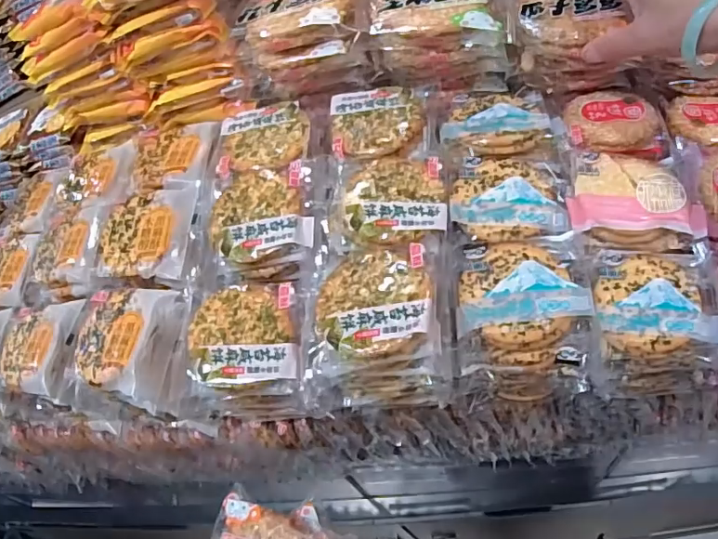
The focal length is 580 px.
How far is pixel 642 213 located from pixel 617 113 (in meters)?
0.097

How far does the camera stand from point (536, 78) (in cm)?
44.0

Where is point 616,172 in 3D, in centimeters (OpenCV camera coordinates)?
(17.6, -7.4, 37.4)

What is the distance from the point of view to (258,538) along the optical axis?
0.328 meters

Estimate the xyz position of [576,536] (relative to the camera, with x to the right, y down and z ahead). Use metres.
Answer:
(0.540, 0.672, 1.267)

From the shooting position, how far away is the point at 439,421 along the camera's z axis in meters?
0.435

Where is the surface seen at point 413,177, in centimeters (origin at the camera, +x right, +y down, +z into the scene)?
(3.6, -6.4, 39.9)

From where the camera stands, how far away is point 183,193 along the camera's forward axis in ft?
1.435

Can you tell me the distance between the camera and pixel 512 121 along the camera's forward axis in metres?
0.414

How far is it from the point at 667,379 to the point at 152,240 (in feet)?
1.271

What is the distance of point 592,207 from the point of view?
368 millimetres

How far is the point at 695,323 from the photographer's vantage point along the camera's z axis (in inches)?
12.31

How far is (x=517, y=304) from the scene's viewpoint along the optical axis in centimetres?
33.6

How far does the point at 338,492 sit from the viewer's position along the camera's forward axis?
0.690 metres
